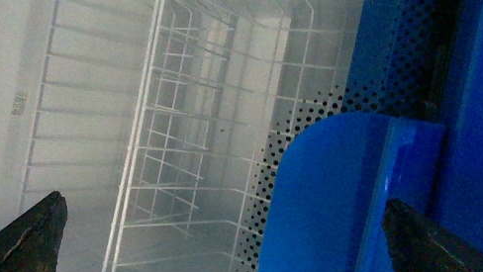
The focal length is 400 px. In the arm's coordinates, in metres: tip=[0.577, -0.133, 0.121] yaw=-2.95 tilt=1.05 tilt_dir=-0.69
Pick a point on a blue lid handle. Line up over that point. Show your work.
Blue lid handle: pixel (336, 227)
Spot straight below the gripper: (285, 209)
Offset right in the picture ~ 0.015 m
Offset up in the picture ~ -0.005 m
Picture right, in the arm's axes = (cos(yaw), sin(yaw)) = (cos(-2.95), sin(-2.95)) = (-0.982, -0.190)
Picture up, in the arm's axes = (-sin(yaw), cos(yaw)) = (0.190, -0.982)
Move = offset right * picture right + offset up * picture up = 0.015 * (-0.982, -0.190) + (-0.005) * (0.190, -0.982) = (-0.016, 0.002) m
Goal = tip + move = (0.577, -0.133) + (-0.016, 0.002) = (0.561, -0.131) m
Distance to move = sqrt((-0.016)**2 + 0.002**2) = 0.016 m
Lined up already (within 0.02 m)? 0.016 < 0.02, so yes
